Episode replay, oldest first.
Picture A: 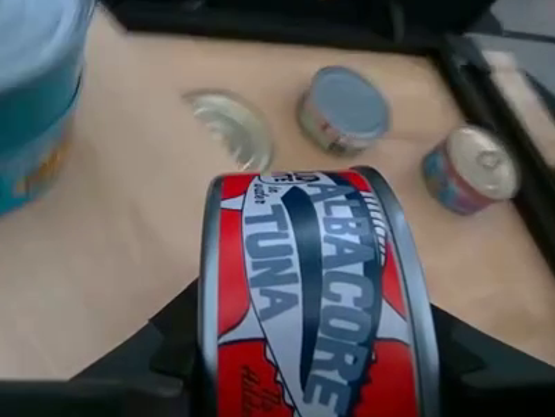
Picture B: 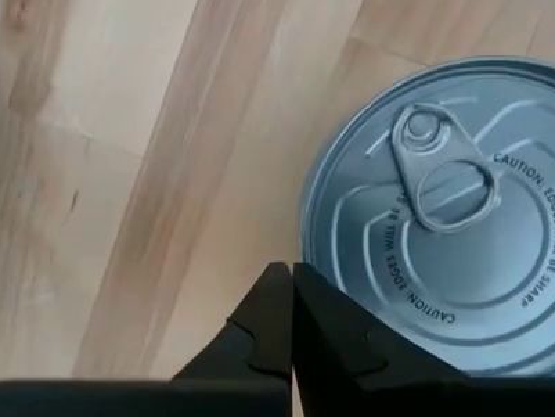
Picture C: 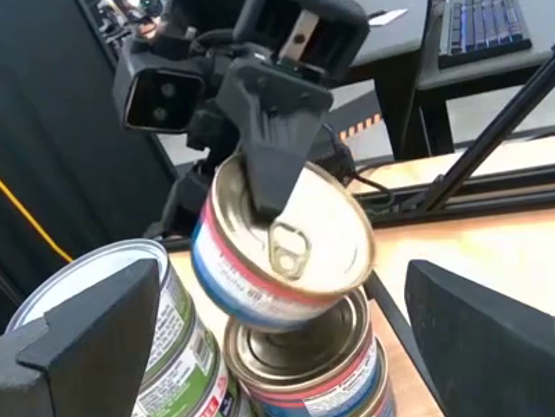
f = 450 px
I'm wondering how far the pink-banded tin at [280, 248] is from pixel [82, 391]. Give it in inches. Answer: 5.7 in
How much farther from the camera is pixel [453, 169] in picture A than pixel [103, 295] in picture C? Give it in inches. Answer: 14.8 in
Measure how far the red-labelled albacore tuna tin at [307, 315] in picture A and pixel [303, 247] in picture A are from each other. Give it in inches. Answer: 0.5 in
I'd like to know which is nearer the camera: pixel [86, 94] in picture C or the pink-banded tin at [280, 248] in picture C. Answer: the pink-banded tin at [280, 248] in picture C
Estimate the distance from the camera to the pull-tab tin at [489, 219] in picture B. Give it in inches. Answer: 5.3 in
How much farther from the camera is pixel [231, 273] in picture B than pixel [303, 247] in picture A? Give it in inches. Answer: 2.9 in
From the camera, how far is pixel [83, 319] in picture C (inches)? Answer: 2.8 in
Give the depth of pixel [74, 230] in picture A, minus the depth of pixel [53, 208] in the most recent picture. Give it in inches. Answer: -61.2 in
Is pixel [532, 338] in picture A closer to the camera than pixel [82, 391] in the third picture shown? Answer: no
